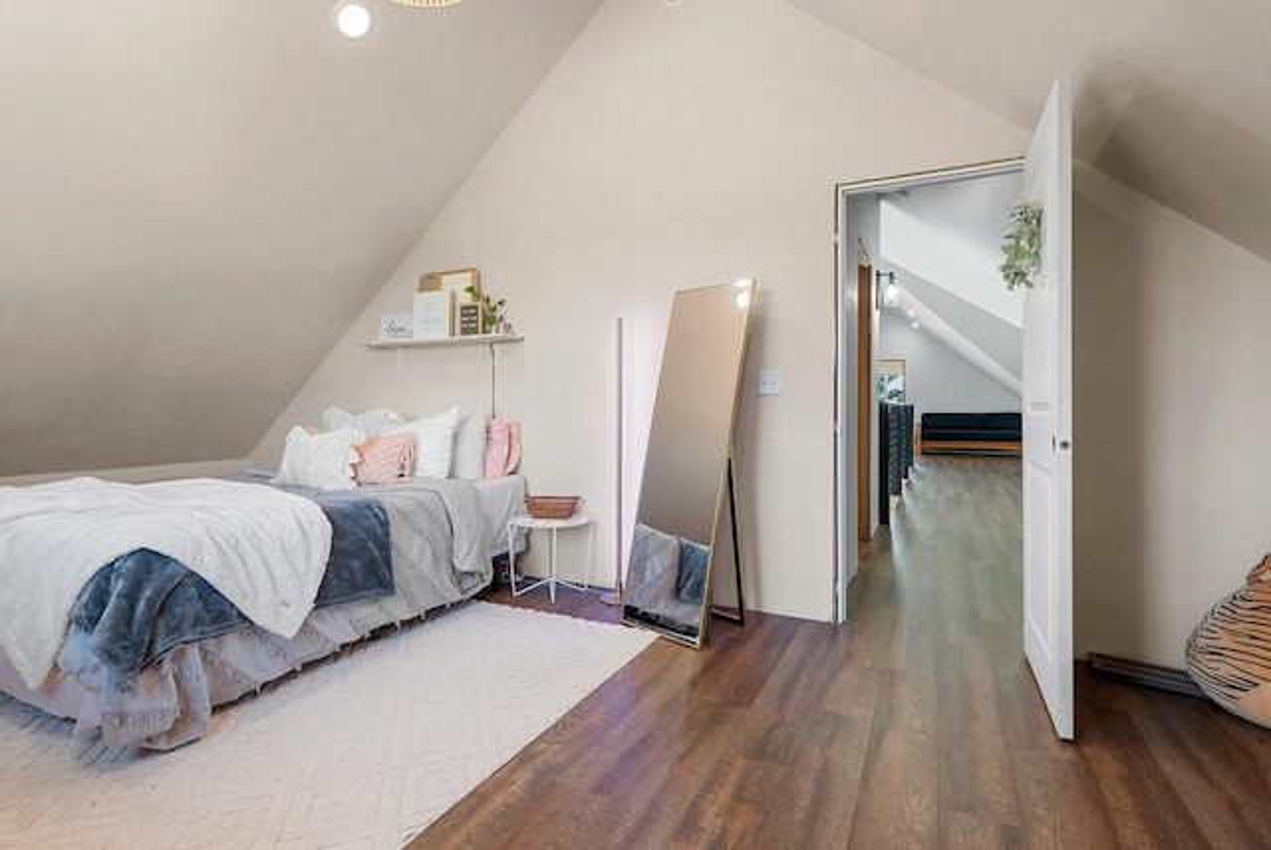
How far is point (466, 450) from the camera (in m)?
3.678
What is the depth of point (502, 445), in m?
3.740
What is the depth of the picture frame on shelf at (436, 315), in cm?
389.5
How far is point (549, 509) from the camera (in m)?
3.385
